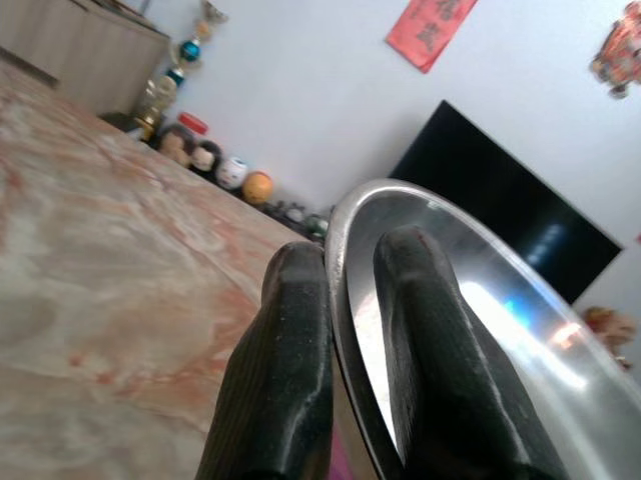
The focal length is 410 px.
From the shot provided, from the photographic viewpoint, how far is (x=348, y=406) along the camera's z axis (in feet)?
0.234

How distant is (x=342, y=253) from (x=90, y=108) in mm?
1127

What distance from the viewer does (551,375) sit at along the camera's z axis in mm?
206

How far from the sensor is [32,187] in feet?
1.450

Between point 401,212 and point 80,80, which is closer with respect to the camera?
point 401,212

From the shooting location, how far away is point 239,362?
64mm

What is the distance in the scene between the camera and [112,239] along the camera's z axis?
17.51 inches

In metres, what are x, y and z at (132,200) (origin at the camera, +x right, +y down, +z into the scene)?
(-0.263, -0.054, 0.554)

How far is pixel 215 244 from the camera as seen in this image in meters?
0.591

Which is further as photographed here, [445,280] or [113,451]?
[113,451]

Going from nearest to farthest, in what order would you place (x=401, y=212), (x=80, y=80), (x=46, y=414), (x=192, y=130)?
(x=401, y=212)
(x=46, y=414)
(x=80, y=80)
(x=192, y=130)

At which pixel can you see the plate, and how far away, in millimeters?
(511, 335), 214 millimeters

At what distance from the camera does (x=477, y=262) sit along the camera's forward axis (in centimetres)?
21.2

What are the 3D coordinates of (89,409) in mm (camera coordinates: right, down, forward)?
(-152, 110, 261)

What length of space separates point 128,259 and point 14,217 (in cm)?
10.6

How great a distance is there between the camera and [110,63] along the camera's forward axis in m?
0.978

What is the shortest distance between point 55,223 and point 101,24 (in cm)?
64.9

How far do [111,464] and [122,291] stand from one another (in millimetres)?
176
